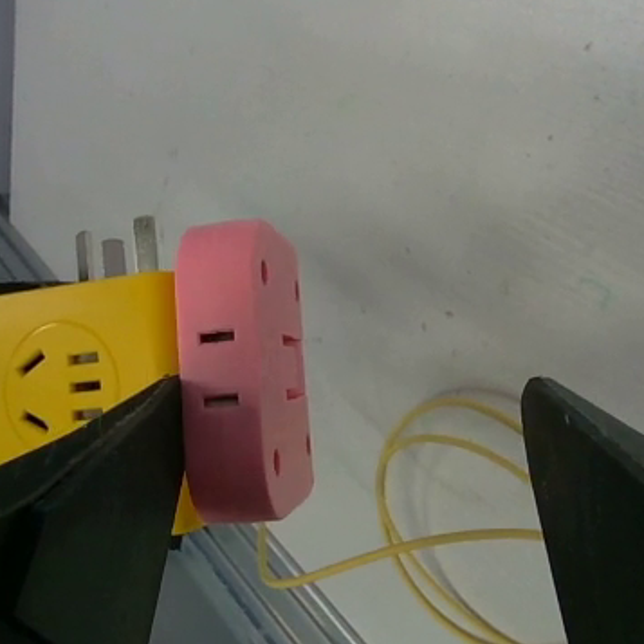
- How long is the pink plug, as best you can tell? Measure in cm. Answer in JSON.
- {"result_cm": 6}
